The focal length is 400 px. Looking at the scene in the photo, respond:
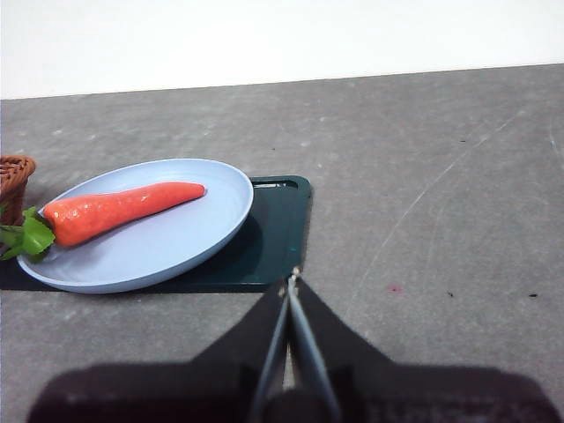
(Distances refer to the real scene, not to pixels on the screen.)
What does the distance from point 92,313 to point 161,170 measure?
0.18 m

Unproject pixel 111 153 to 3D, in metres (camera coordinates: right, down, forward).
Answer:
(-0.242, -0.077, 0.545)

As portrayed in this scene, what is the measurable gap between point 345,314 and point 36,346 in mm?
217

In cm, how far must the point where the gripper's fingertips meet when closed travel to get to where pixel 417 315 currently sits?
17.1

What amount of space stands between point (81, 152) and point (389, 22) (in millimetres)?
525

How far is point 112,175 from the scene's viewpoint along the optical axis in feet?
1.37

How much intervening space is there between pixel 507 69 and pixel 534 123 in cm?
23.3

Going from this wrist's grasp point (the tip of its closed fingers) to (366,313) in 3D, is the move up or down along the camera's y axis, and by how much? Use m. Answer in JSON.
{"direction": "down", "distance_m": 0.041}

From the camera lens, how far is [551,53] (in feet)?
2.15

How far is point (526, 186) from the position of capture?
374mm

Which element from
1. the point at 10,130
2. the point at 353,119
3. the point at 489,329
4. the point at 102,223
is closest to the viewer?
the point at 489,329

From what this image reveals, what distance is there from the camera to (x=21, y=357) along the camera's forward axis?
0.27m

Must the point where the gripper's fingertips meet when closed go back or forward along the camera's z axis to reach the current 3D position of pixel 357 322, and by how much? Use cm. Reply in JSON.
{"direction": "forward", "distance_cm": 14.3}

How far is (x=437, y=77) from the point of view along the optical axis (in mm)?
670

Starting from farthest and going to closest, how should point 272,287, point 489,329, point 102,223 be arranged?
1. point 102,223
2. point 489,329
3. point 272,287

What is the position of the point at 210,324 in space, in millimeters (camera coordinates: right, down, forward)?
(-56, 81, 281)

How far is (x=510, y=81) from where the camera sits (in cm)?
61.1

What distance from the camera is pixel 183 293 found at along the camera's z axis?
1.024 feet

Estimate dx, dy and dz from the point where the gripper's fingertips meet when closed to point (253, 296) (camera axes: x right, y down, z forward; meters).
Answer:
(-0.028, 0.036, 0.177)

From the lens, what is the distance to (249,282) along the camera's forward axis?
0.30 metres

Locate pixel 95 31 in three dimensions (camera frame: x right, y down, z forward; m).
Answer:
(-0.361, -0.334, 0.744)

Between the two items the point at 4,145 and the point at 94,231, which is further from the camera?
the point at 4,145

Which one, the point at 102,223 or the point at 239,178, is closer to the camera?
the point at 102,223

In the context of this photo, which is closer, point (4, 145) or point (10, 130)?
point (4, 145)

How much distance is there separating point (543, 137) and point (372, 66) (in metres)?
0.34

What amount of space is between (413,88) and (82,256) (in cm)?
53.1

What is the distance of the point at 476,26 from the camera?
651 millimetres
